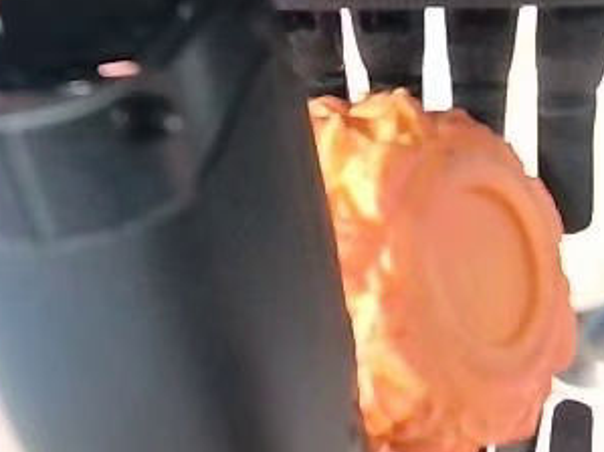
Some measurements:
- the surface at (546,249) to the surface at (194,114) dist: 3.5 inches
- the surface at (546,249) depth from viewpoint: 4.5 inches
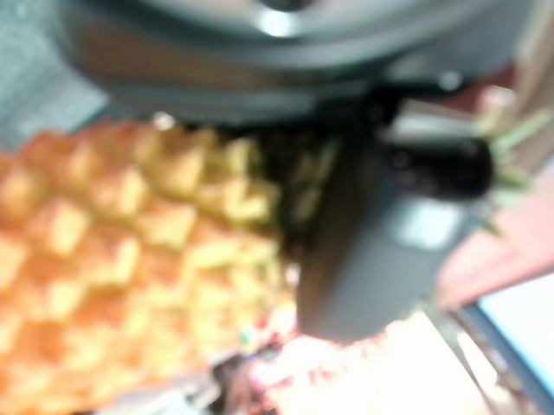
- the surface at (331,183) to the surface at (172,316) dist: 2.5 inches
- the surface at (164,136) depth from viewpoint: 2.7 inches
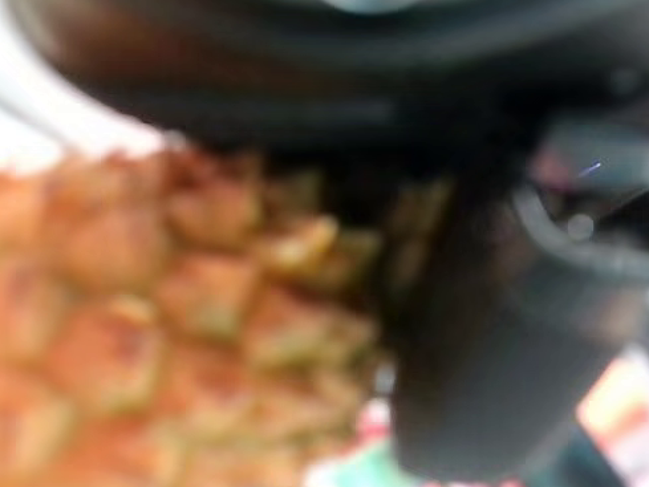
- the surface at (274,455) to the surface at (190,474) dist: 0.6 inches
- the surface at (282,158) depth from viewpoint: 2.9 inches
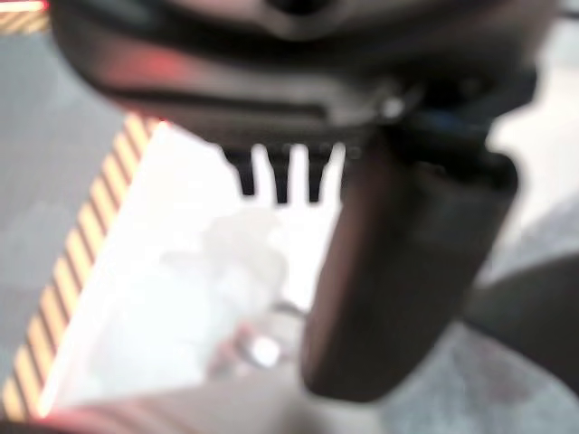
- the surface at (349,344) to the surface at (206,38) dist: 3.0 inches
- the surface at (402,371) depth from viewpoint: 3.0 inches
